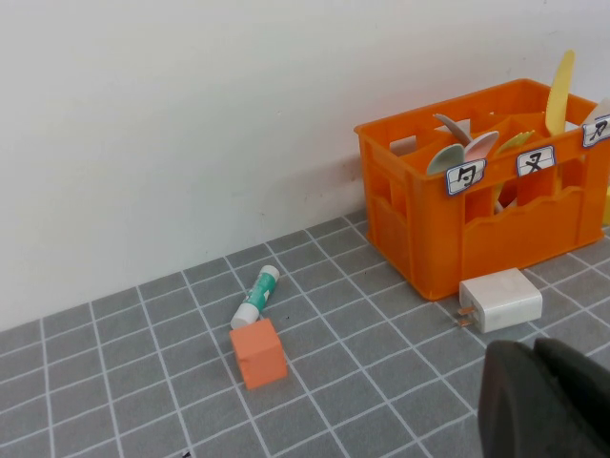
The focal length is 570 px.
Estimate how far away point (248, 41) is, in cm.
55.3
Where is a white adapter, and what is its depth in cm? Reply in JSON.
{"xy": [500, 300], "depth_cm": 48.7}
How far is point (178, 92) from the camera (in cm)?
55.0
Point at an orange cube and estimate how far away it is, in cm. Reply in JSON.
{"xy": [257, 345], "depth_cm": 46.5}
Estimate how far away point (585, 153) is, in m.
0.520
